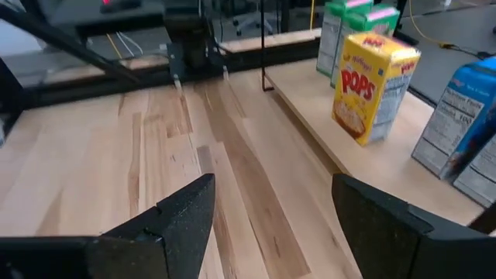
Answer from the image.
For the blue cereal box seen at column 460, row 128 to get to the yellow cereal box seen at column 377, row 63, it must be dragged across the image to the left.
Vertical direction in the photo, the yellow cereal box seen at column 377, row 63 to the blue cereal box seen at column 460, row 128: down.
